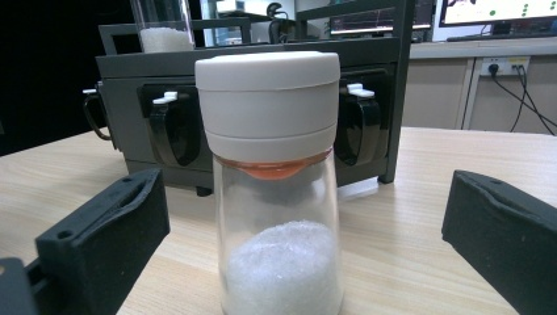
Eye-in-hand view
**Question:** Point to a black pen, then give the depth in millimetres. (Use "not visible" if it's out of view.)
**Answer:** not visible

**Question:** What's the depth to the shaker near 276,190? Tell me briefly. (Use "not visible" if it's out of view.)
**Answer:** The shaker near 276,190 sits about 114 millimeters away.

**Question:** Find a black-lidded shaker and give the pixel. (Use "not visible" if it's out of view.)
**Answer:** not visible

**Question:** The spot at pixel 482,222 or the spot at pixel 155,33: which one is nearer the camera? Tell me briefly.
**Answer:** Looks like the spot at pixel 482,222.

